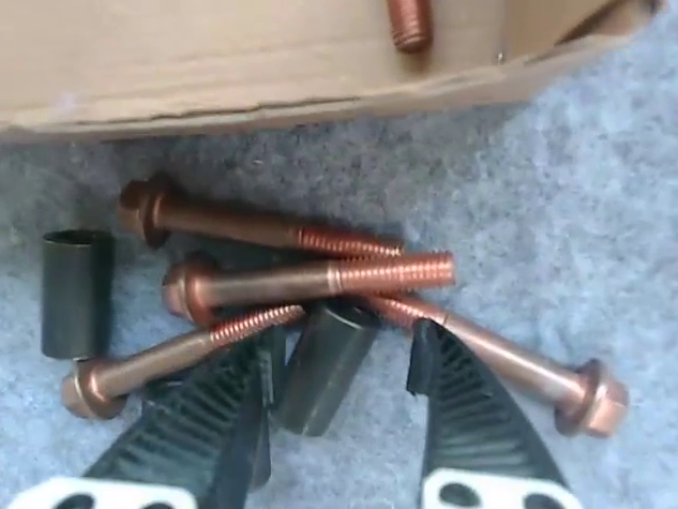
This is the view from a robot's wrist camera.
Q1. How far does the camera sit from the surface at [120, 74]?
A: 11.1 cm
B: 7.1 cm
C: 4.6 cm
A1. A

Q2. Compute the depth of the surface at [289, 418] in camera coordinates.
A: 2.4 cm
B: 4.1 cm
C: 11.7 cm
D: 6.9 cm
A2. C

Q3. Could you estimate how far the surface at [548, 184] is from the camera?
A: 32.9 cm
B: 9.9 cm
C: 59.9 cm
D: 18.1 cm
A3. B

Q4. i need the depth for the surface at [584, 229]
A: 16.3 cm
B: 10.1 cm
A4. B

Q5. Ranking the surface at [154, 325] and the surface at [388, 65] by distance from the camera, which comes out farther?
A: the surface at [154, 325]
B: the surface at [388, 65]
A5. A

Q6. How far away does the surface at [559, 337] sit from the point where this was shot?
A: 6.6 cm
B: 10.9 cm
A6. B

